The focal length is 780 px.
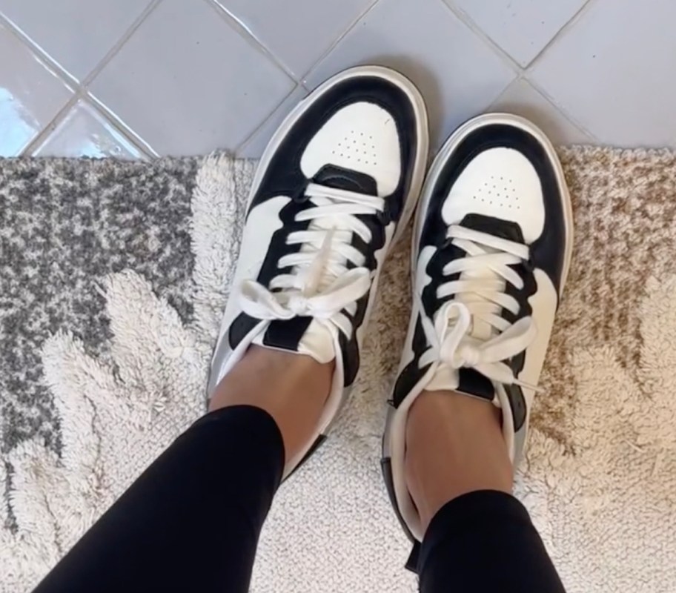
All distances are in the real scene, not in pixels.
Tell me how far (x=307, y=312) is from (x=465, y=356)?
0.15 m

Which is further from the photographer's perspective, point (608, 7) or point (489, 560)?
point (608, 7)

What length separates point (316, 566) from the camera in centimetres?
82

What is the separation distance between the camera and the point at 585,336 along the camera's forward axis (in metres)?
0.78

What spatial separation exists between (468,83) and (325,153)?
158 millimetres

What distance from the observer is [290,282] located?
29.3 inches

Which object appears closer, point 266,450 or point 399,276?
point 266,450

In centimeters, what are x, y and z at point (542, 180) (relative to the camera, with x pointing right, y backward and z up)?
(20, -76, 11)

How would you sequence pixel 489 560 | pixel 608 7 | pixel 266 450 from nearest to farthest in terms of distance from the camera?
pixel 489 560 → pixel 266 450 → pixel 608 7

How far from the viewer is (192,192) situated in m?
0.80

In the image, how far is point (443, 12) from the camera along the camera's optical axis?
2.52 ft

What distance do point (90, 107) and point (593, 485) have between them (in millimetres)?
639

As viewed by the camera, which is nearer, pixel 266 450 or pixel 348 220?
pixel 266 450

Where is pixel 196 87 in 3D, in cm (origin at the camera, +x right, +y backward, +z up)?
(-14, -79, 21)

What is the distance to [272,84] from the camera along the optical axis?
792 mm

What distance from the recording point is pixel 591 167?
773 millimetres

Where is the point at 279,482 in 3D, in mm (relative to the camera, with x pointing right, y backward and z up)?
(-46, -609, -144)

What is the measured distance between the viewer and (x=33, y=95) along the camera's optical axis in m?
0.80

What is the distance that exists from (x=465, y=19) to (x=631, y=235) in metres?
0.27

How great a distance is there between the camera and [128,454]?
82 cm

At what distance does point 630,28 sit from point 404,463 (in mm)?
472

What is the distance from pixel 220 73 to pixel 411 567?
506 millimetres

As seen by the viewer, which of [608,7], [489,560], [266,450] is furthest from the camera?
[608,7]
